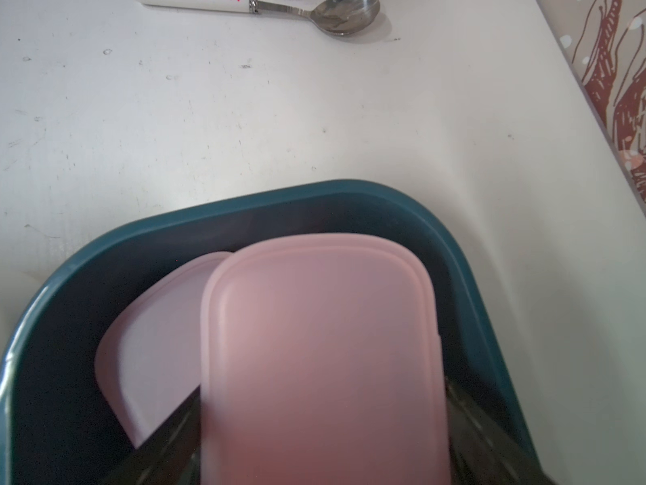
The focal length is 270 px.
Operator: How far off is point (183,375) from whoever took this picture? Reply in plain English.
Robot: Point (183,375) is at a depth of 11 cm.
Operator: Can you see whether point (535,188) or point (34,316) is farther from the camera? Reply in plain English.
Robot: Between point (34,316) and point (535,188), the one that lies farther from the camera is point (535,188).
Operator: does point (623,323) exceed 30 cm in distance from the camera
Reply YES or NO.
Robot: NO
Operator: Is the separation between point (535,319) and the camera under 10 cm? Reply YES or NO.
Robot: NO
